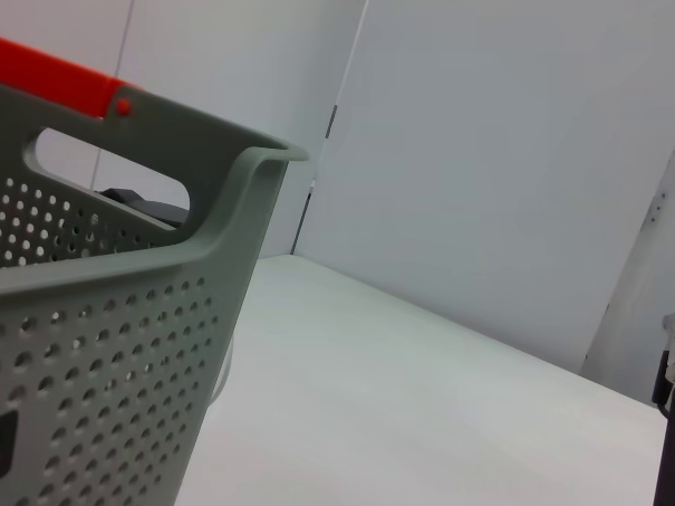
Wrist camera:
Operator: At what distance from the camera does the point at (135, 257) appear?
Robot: About 20.2 centimeters from the camera.
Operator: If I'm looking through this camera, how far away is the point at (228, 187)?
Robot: It's about 23.9 centimeters away.
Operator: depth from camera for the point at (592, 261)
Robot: That's 78.0 centimeters.
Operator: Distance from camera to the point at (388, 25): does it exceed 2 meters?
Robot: no
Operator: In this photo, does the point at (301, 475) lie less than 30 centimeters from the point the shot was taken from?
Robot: no
